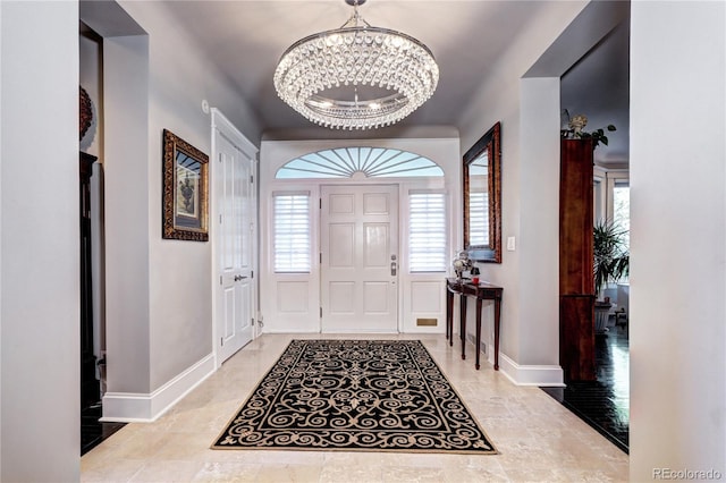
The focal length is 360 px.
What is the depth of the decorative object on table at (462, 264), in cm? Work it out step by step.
Edges: (463, 249), (463, 278)
True span: about 33.0 cm
Apparent span = 278 - 249 = 29 px
Distance = focal length * true span / apparent span = 360 * 33.0 / 29 = 409.7 cm
